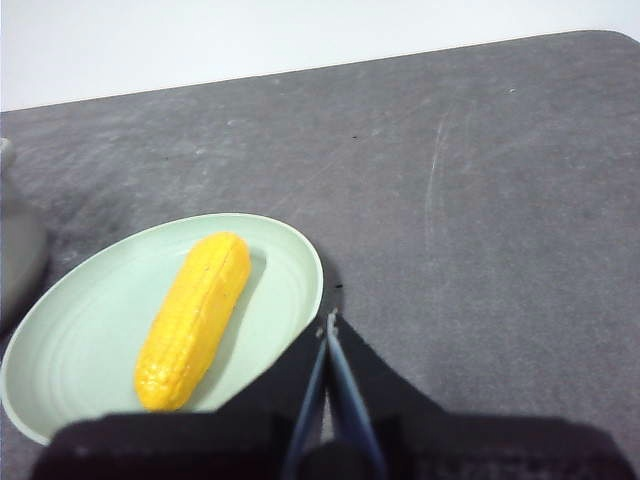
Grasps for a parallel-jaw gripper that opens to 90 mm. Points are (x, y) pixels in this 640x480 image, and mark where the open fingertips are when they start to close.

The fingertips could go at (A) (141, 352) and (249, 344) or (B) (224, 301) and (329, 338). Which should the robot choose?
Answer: A

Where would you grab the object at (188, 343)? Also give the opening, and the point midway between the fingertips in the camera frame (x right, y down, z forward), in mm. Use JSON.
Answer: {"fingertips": [[146, 326], [264, 318]], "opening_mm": 80, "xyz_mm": [-80, 54, 292]}

